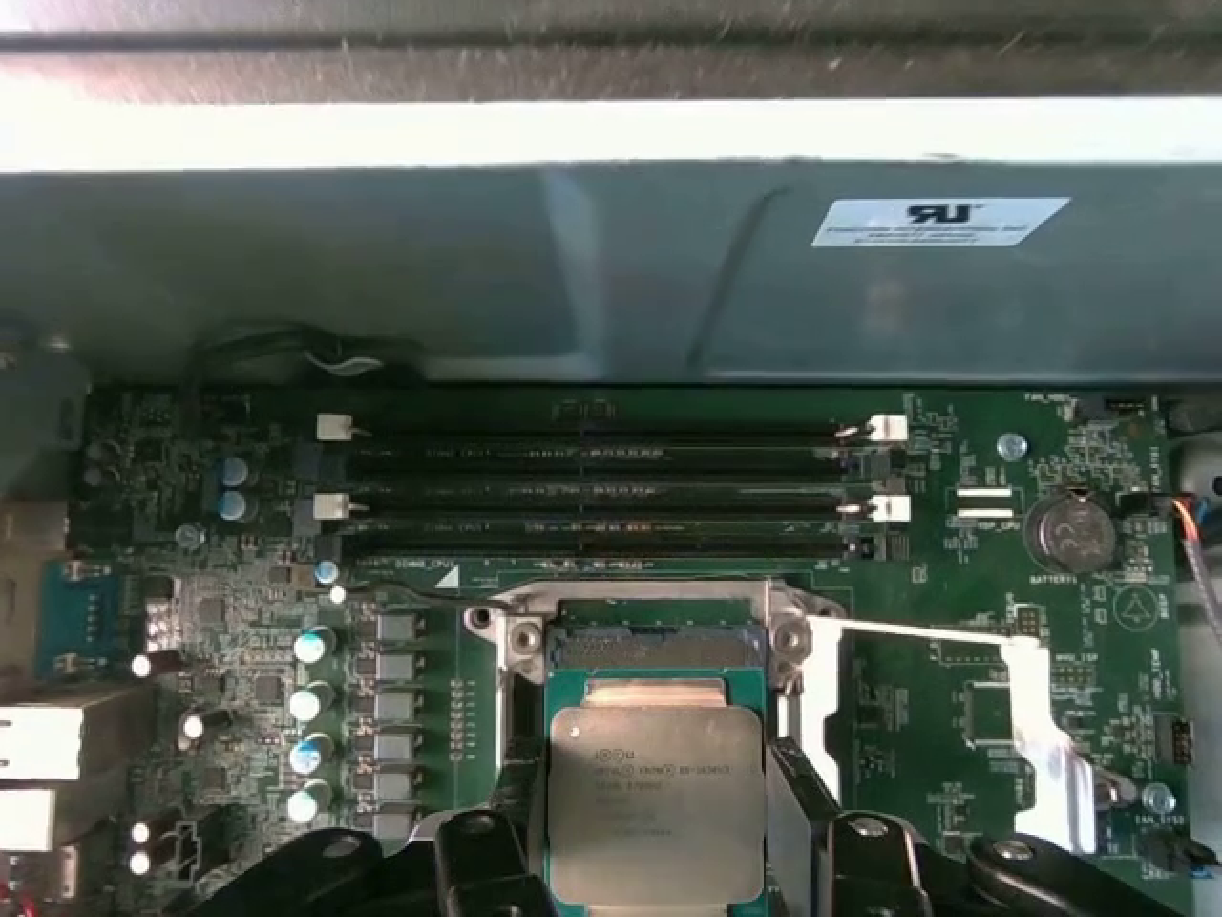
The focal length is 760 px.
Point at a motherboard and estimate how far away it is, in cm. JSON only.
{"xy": [294, 564], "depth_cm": 20.7}
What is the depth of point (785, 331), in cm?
16.2
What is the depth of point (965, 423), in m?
0.21
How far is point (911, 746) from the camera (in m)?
0.20
